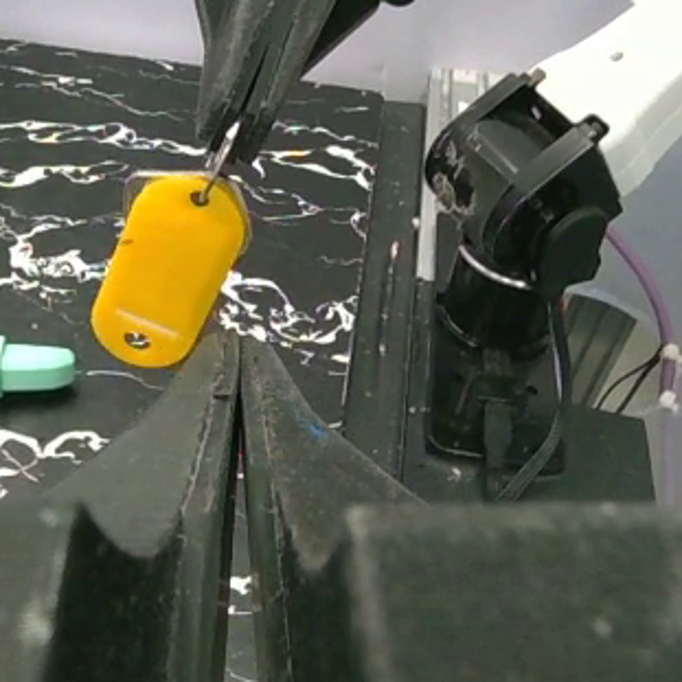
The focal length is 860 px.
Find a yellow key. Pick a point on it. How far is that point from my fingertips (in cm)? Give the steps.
Where the fingertips would meet: pixel (238, 357), depth ≈ 14.9 cm
Yellow key: pixel (180, 246), depth ≈ 16.3 cm
Forward = object depth - fingertip depth = 16.3 - 14.9 = 1.4 cm
Right of the fingertips ≈ -1.1 cm
Down from the fingertips ≈ -1.9 cm
Straight-line distance = sqrt(forward^2 + right^2 + down^2) = sqrt(1.4^2 + (-1.1)^2 + (-1.9)^2) = 2.6 cm
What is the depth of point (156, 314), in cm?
17.4
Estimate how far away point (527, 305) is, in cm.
45.6
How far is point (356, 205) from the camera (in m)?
0.591
